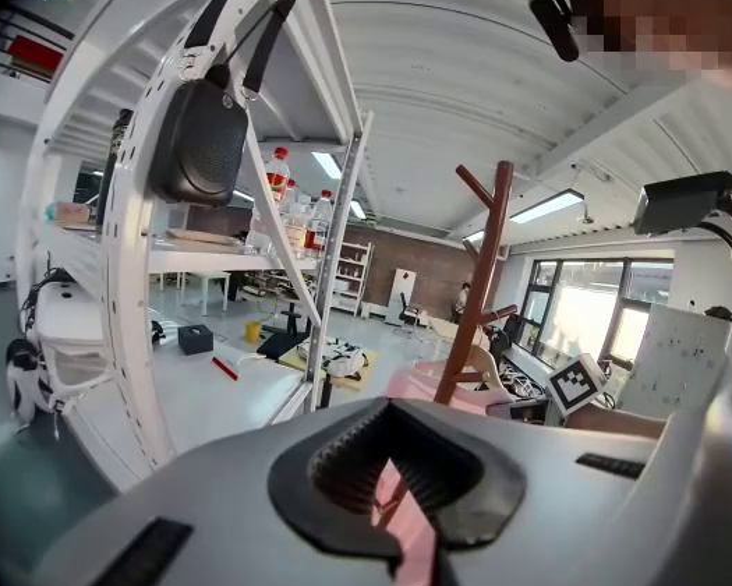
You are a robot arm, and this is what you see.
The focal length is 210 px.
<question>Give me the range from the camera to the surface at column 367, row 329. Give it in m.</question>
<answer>Maybe 4.80 m.</answer>
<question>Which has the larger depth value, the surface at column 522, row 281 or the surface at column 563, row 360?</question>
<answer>The surface at column 522, row 281 is the more distant one.</answer>
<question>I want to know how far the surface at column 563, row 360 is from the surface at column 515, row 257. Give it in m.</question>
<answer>3.00 m or so.</answer>
